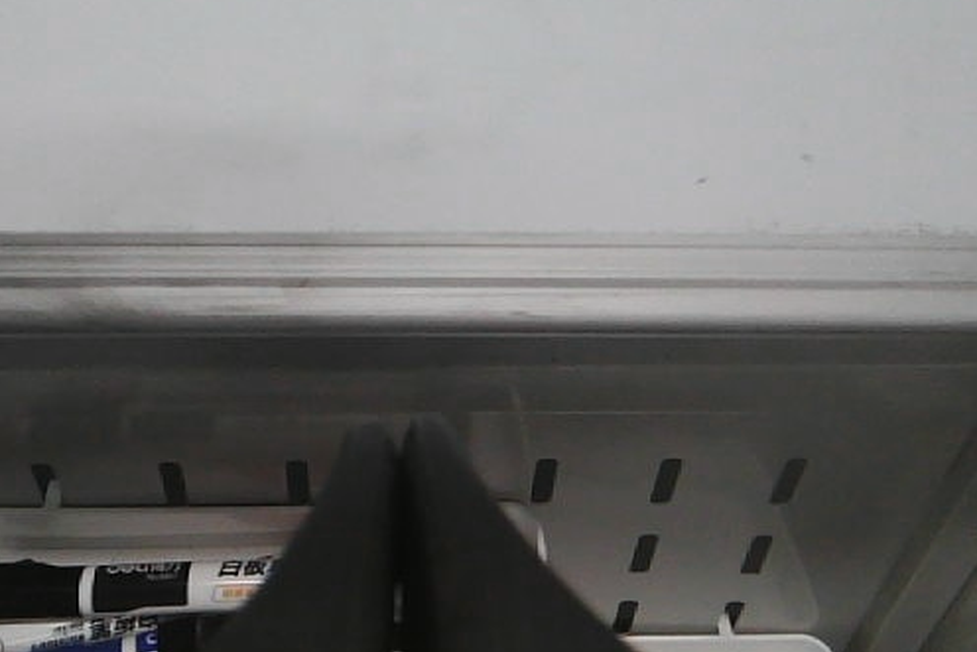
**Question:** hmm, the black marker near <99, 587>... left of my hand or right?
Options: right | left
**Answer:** left

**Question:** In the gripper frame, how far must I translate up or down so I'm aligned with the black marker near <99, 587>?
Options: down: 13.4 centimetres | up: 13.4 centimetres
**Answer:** down: 13.4 centimetres

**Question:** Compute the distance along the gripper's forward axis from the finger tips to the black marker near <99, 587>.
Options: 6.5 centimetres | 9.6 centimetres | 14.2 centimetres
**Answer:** 14.2 centimetres

